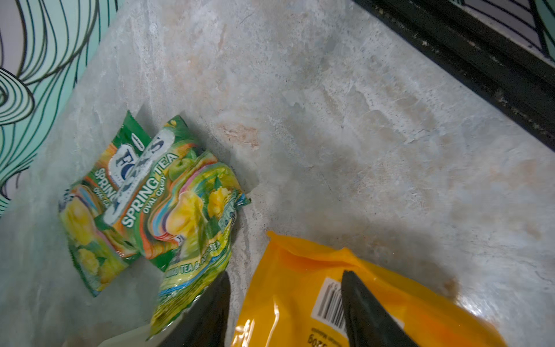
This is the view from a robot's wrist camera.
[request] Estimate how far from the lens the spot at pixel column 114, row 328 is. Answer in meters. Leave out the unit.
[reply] 0.250
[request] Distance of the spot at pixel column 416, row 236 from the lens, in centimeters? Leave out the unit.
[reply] 13.9
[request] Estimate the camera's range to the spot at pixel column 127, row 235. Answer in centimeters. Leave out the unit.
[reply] 17.3
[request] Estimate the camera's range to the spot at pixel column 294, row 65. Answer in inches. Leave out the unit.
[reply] 7.2
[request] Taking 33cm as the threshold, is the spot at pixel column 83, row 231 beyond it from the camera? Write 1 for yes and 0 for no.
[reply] 0
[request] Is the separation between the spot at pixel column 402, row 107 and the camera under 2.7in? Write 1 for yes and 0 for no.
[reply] 0
